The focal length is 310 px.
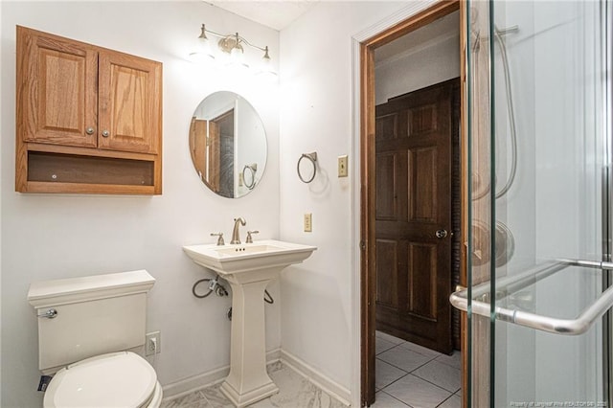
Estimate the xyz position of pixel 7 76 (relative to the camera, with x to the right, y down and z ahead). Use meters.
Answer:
(-1.42, -0.61, 1.49)

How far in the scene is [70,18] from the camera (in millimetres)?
1645

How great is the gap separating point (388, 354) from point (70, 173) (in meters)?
2.51

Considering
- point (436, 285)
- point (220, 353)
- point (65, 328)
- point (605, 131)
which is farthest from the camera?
point (436, 285)

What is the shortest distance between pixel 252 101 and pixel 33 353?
195cm

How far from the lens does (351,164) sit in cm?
188

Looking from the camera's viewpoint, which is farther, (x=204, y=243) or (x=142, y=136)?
(x=204, y=243)

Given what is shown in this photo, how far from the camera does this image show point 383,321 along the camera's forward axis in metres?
2.97

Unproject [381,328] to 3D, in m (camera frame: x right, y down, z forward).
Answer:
(0.72, 1.20, 3.00)

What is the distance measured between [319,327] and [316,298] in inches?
7.3

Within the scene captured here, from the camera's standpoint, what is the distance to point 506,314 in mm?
529

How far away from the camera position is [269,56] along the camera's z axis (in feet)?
7.94

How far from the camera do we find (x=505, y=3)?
22.5 inches

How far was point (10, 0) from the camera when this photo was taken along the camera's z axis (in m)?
1.51

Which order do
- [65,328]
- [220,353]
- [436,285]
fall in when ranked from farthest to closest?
[436,285]
[220,353]
[65,328]

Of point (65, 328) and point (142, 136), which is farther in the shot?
point (142, 136)

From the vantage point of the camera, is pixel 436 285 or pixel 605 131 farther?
pixel 436 285

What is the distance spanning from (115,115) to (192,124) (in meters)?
0.49

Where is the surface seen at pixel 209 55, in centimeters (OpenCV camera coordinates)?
(-63, -97, 204)

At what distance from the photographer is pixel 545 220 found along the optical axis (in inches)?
27.6

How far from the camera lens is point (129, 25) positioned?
1.82 metres

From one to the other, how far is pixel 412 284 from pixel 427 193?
2.62 ft

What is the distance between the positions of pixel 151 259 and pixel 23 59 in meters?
1.14
